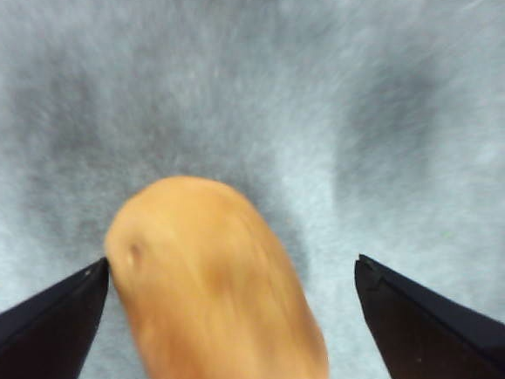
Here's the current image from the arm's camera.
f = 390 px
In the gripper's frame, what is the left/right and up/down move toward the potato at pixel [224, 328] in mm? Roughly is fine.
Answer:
Left by 2 millimeters / down by 6 millimeters
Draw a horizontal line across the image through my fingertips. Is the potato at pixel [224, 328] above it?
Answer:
No
